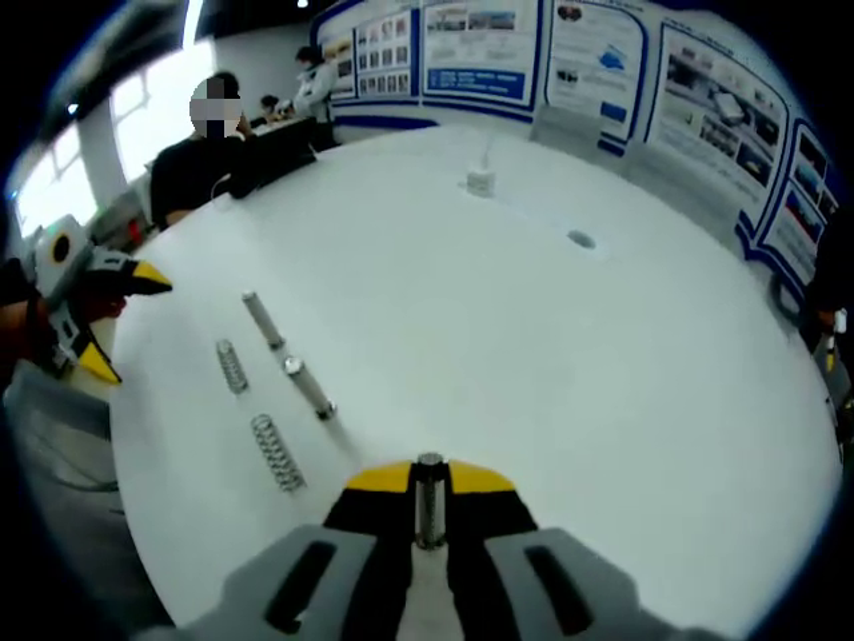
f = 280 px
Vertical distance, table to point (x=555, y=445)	0.00 m
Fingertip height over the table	0.03 m
